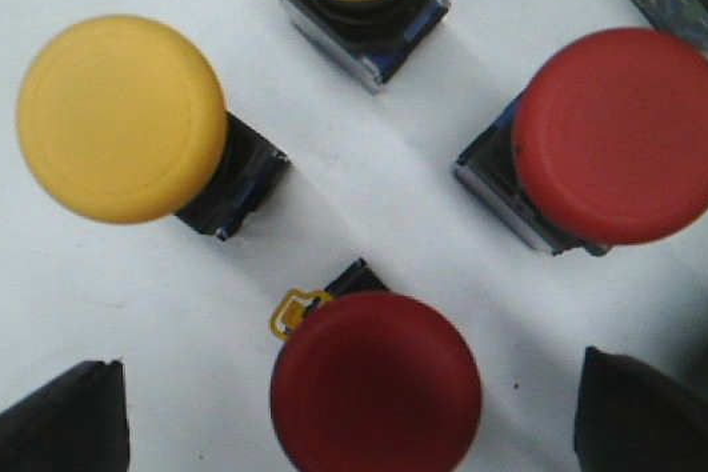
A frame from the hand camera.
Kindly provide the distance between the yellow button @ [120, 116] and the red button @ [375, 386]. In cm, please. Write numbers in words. Seven centimetres.
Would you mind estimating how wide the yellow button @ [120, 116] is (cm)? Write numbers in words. Four centimetres.
